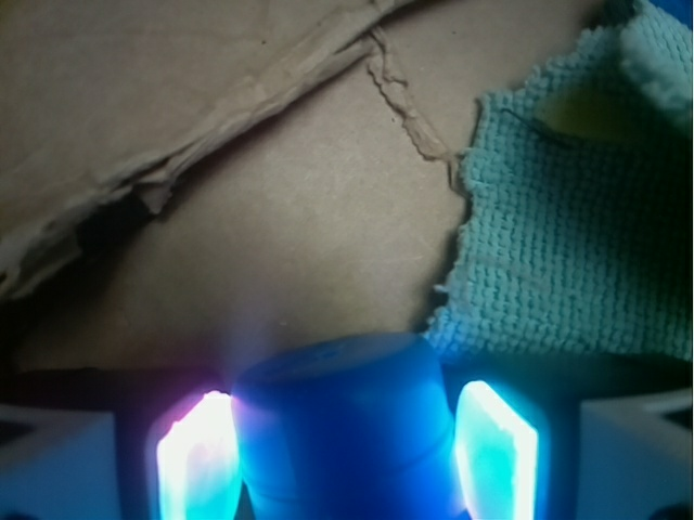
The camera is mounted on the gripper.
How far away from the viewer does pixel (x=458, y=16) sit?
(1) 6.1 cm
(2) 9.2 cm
2

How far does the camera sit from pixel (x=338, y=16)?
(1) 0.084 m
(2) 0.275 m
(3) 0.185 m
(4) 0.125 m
1

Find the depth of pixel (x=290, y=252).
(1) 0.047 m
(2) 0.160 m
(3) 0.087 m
3

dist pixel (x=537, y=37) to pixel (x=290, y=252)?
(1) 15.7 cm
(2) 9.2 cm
2

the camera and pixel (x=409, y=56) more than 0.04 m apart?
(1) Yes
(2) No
1

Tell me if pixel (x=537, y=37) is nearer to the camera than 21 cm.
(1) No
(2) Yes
2

